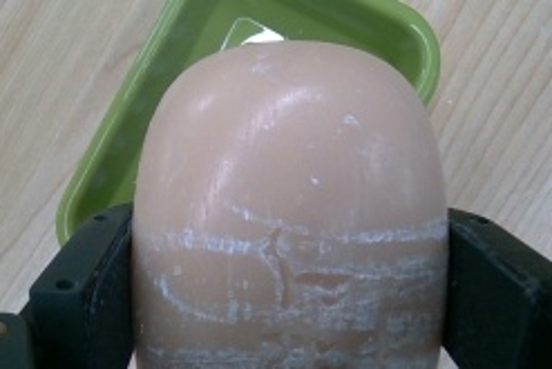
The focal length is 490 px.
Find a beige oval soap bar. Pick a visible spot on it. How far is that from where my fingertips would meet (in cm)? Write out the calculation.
Where the fingertips would meet: pixel (276, 265), depth ≈ 11.4 cm
Beige oval soap bar: pixel (291, 226), depth ≈ 6.6 cm
Ahead = object depth - fingertip depth = 6.6 - 11.4 = -4.8 cm
Right of the fingertips ≈ -0.2 cm
Down from the fingertips ≈ -0.8 cm
Straight-line distance = √(ahead² + right² + down²) = √((-4.8)² + (-0.2)² + (-0.8)²) = 4.9 cm
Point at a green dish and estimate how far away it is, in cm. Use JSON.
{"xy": [242, 3], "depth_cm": 16.7}
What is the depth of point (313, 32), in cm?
16.9
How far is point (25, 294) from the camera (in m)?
0.20
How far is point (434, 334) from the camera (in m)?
0.08
